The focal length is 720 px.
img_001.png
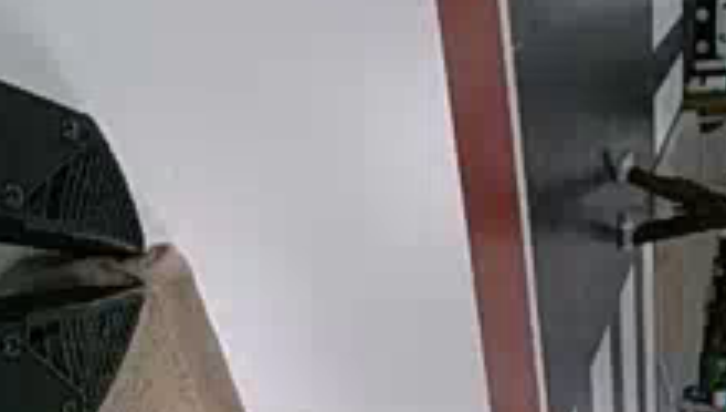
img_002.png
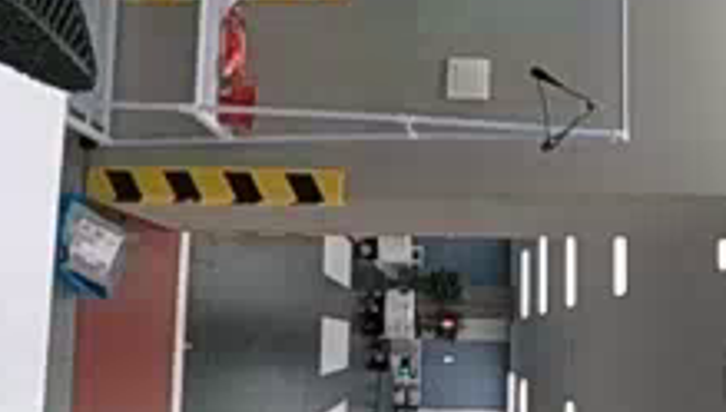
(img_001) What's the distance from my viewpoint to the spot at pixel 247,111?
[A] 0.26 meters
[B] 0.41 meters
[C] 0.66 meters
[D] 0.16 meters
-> A
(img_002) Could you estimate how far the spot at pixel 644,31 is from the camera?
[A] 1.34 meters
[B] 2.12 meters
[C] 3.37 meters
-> B
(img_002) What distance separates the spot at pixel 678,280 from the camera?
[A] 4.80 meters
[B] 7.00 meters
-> A
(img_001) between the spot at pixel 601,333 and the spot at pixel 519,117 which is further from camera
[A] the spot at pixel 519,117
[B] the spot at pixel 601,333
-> B
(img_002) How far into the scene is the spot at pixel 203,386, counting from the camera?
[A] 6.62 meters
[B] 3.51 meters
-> B
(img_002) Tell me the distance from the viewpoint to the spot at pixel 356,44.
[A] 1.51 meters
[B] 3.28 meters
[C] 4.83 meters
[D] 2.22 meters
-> D
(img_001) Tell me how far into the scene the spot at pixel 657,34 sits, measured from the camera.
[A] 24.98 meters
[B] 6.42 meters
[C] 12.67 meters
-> B
